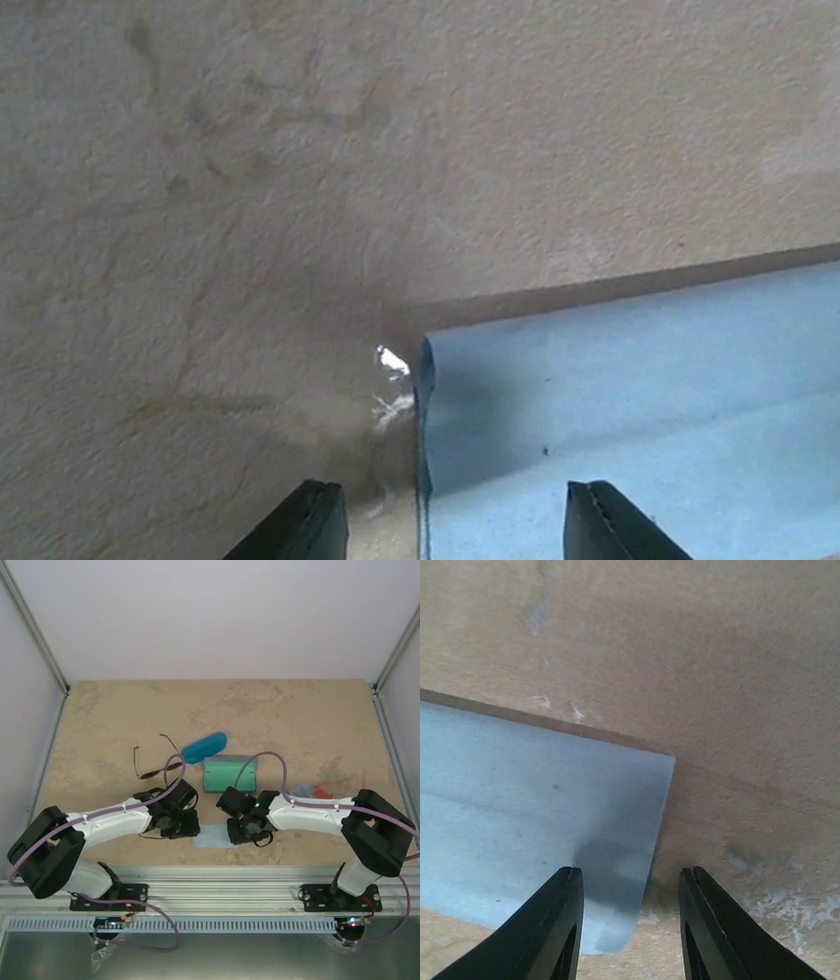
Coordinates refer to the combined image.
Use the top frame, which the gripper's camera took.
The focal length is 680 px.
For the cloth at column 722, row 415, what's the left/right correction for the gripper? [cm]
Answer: 4.8 cm to the right
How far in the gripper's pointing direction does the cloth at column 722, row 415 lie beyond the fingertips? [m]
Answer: 0.029 m
